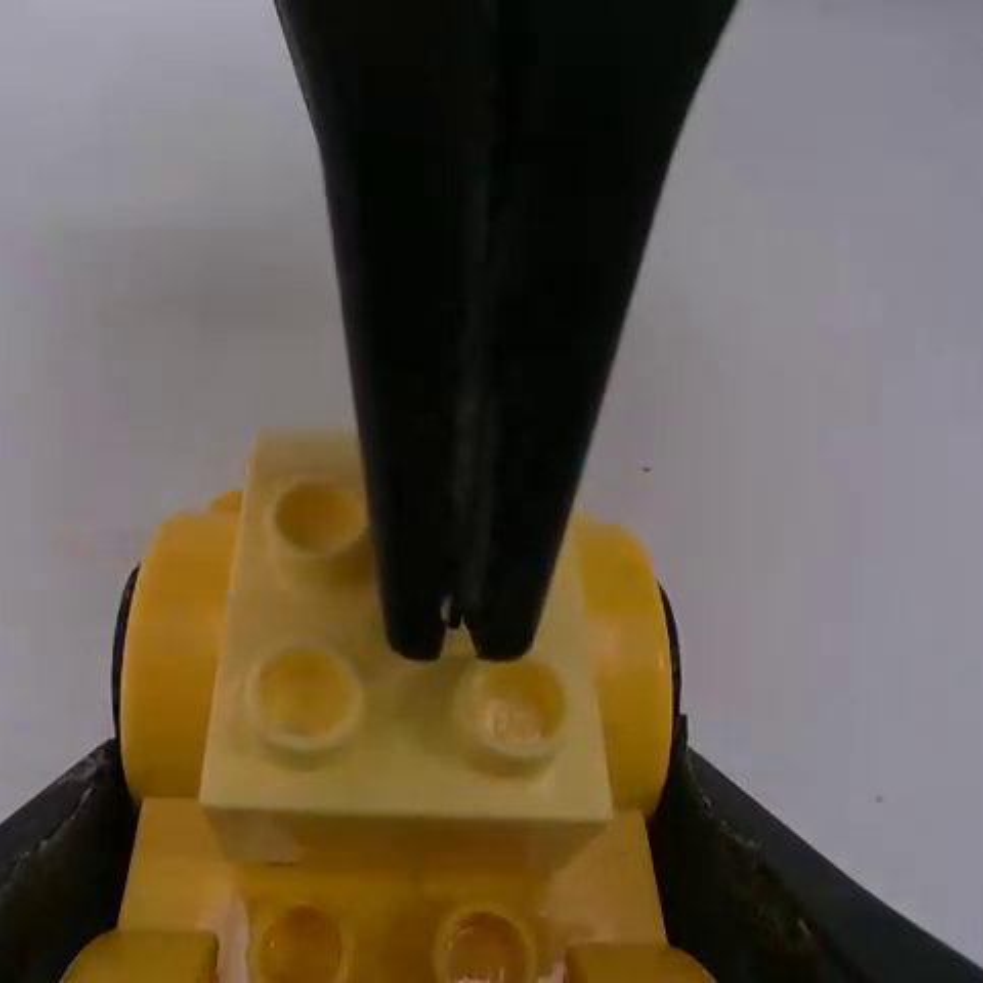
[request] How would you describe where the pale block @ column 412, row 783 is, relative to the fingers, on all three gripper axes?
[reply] Looks like 0.002 m right, 0.025 m up and 0.023 m back.
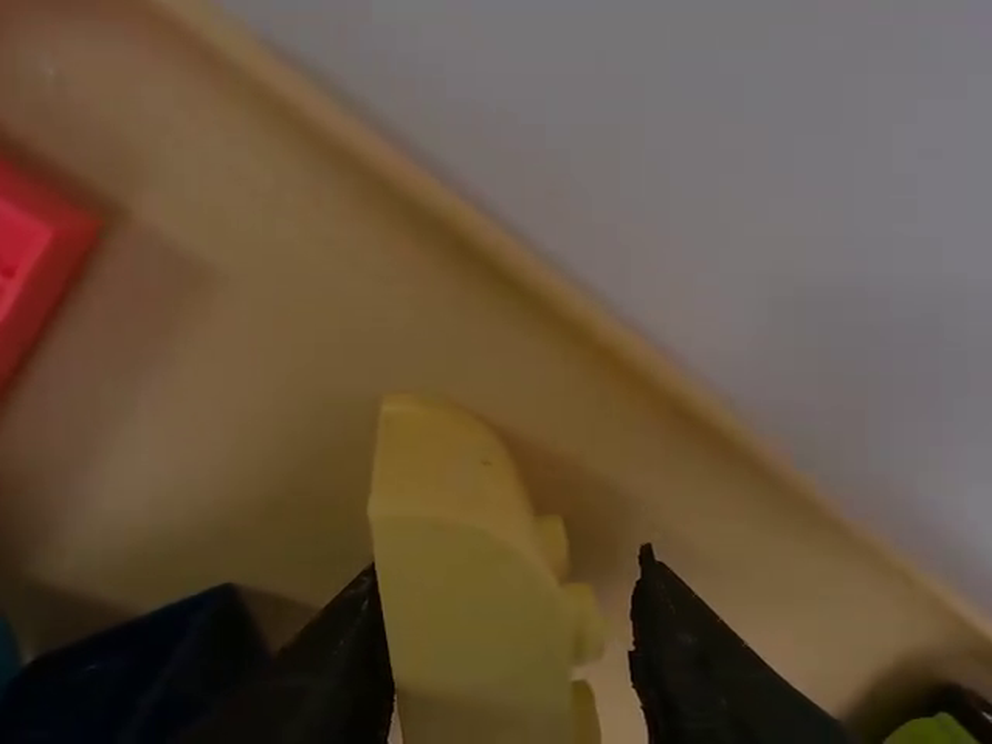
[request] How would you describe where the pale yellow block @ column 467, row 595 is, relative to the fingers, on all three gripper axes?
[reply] Looks like 0.005 m left, 0.020 m up and 0.019 m back.
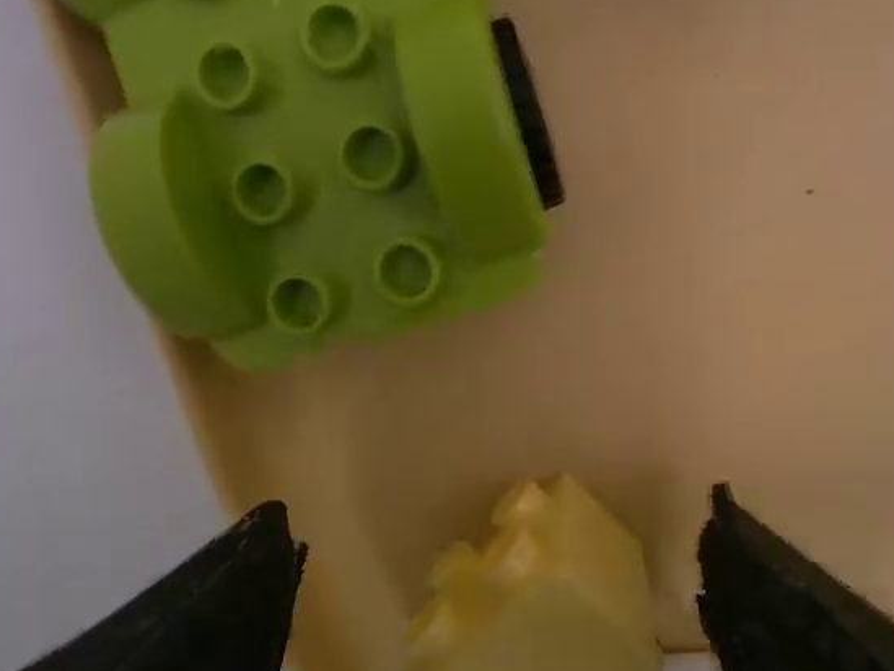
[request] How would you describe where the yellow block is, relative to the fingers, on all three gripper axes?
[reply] Looks like 0.009 m right, 0.005 m down and 0.007 m back.
